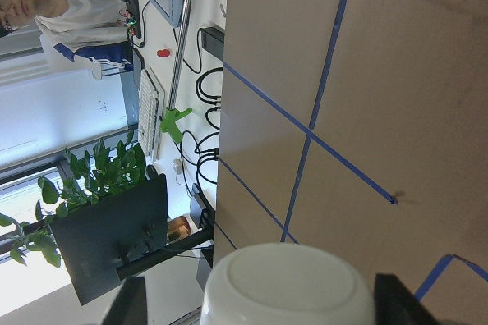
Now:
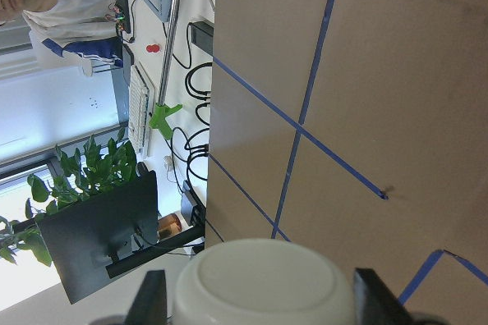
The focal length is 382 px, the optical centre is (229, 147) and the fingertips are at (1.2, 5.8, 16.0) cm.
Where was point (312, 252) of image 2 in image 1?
[332, 256]
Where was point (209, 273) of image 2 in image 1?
[237, 275]
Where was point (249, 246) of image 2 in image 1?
[273, 250]
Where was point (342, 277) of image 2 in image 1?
[362, 280]
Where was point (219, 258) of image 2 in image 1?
[246, 261]
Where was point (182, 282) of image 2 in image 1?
[213, 283]
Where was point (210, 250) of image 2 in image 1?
[236, 254]
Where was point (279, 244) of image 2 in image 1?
[302, 249]
